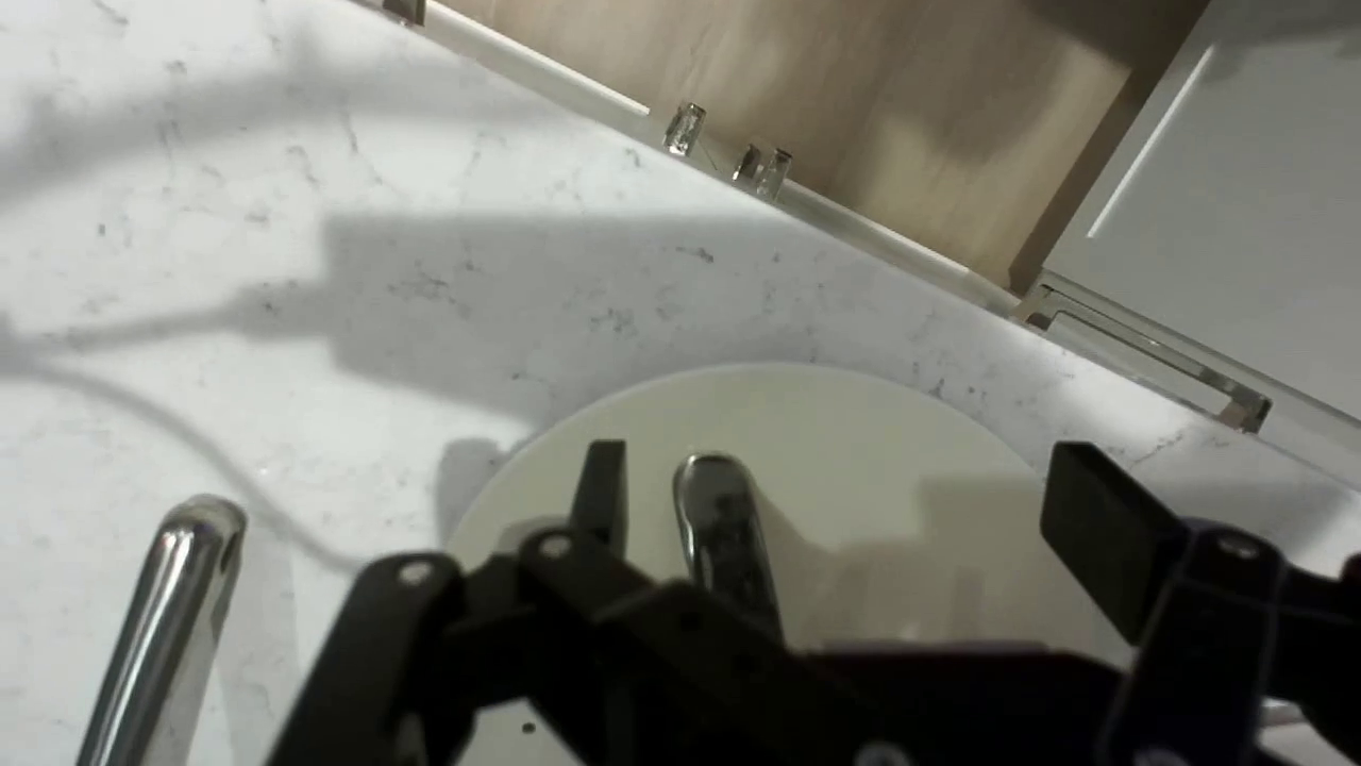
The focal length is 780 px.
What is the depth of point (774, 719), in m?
0.075
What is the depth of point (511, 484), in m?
0.211
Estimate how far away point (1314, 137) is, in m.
0.741
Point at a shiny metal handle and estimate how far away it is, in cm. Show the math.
Location: (716, 498)
Opposite edges: (684, 557), (762, 540)
Apparent size = √((762 - 684)² + (557 - 540)²) = 80 px
True size ≈ 2.1 cm
Depth = focal length × true size / apparent size = 780 × 2.1 / 80 = 20.5 cm
